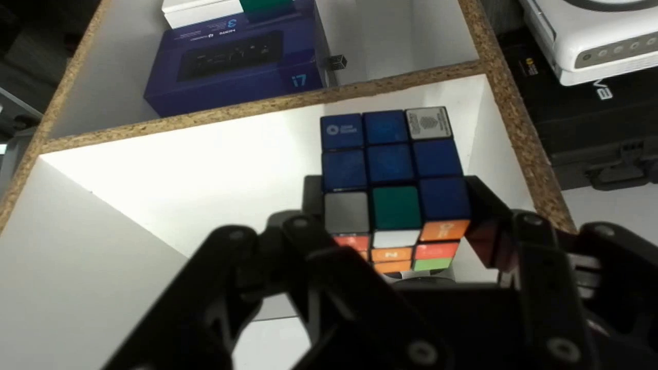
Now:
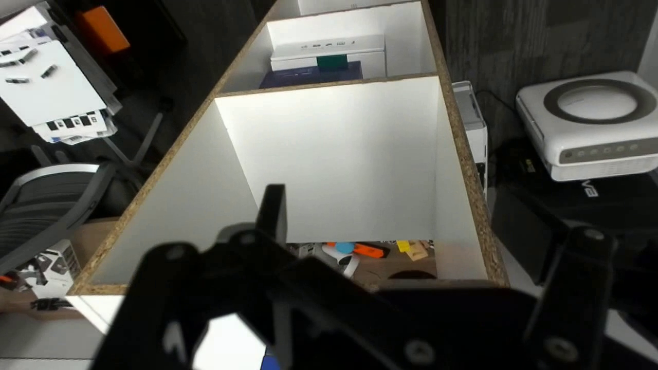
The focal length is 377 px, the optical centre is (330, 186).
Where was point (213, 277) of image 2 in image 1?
on the gripper
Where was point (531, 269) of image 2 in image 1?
on the gripper
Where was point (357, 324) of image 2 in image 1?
on the gripper
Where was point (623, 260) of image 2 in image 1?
on the gripper
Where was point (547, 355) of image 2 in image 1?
on the gripper
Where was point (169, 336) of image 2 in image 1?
on the gripper
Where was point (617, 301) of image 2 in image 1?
on the gripper
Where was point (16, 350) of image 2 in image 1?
out of view
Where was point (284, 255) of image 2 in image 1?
on the gripper
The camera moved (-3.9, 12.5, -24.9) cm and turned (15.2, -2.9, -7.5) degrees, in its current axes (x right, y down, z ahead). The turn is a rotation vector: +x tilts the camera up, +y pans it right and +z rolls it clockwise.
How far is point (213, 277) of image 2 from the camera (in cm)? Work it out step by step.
Same point in image 1: it moves with the camera, so can't triangulate
Depth ≈ 10.9 cm
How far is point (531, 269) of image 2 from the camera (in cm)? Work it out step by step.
Same point in image 1: it moves with the camera, so can't triangulate
Depth ≈ 13.4 cm
